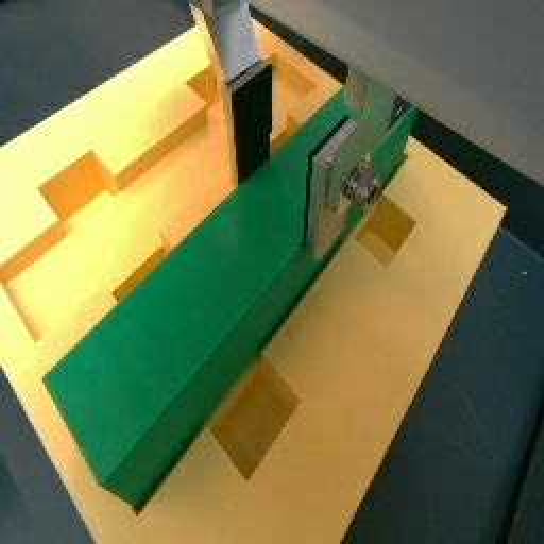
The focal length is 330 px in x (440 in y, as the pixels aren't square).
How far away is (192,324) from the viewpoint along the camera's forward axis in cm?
11.8

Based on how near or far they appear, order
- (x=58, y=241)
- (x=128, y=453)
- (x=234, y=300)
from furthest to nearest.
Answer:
(x=58, y=241)
(x=234, y=300)
(x=128, y=453)

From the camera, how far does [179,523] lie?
0.12 metres

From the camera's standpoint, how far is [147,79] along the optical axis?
22.0cm

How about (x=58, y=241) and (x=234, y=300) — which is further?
(x=58, y=241)

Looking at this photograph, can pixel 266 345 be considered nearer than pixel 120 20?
Yes

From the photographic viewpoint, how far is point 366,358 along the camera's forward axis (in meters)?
0.15

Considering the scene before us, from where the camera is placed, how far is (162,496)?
4.77 inches

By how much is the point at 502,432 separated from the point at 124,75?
11.42 inches

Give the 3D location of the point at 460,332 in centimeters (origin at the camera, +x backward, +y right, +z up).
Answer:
(-21.8, 12.9, -3.0)

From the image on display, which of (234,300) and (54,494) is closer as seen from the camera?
(234,300)

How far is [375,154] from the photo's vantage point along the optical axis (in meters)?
0.16

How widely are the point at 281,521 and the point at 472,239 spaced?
149mm

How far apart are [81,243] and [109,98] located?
0.261 ft

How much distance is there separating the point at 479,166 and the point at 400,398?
0.18 meters

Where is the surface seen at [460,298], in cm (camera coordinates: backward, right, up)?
(-16.4, 9.7, -1.0)

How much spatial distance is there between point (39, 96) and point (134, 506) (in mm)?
283

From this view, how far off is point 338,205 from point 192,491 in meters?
0.10

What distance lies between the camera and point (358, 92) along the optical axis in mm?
107

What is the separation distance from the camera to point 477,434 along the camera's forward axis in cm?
19.2

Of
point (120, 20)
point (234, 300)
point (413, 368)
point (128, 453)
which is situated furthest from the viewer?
point (120, 20)

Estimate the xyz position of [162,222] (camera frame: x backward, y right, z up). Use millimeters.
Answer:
(-184, -57, 21)

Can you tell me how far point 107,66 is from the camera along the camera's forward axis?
1.006 ft
